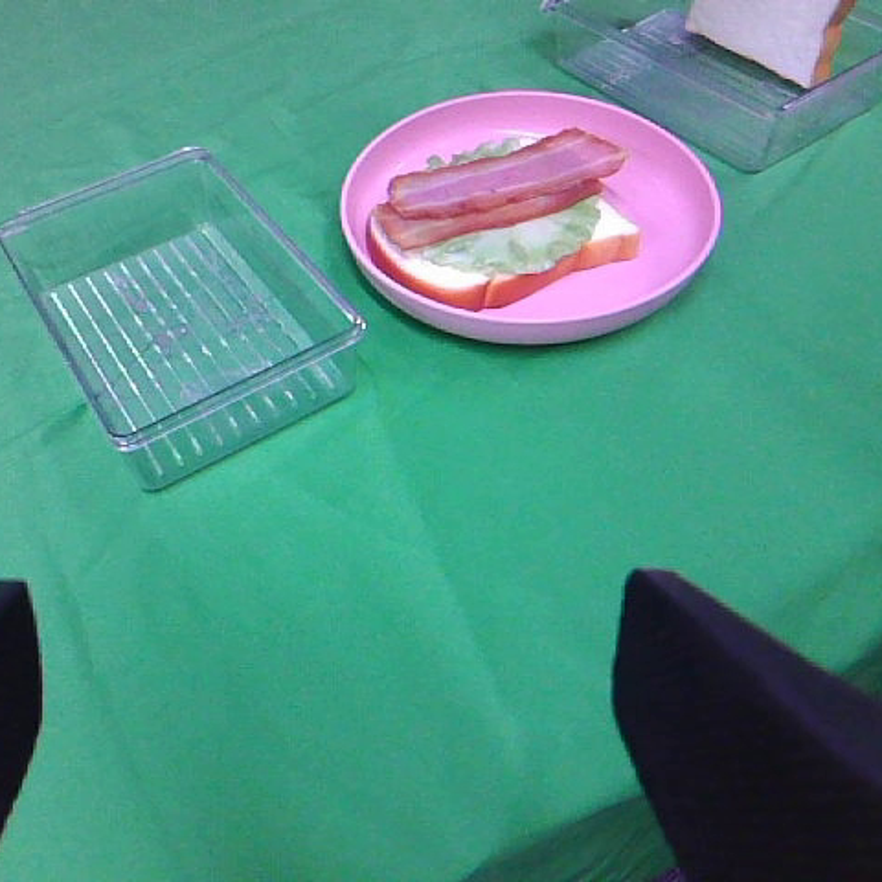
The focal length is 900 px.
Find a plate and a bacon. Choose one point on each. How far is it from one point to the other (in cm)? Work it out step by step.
Plate: pixel (664, 188), depth ≈ 53.9 cm
Bacon: pixel (566, 157), depth ≈ 52.7 cm
Difference in the image plane ≈ 6.2 cm
Depth difference = 53.9 - 52.7 = 1.2 cm
Distance = sqrt(difference in the image plane^2 + depth difference^2) = sqrt(6.2^2 + 1.2^2) = 6.3 cm
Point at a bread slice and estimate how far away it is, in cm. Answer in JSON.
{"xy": [791, 37], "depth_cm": 60.4}
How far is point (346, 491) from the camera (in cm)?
43.0
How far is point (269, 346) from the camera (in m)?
0.50
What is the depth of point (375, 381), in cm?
47.4
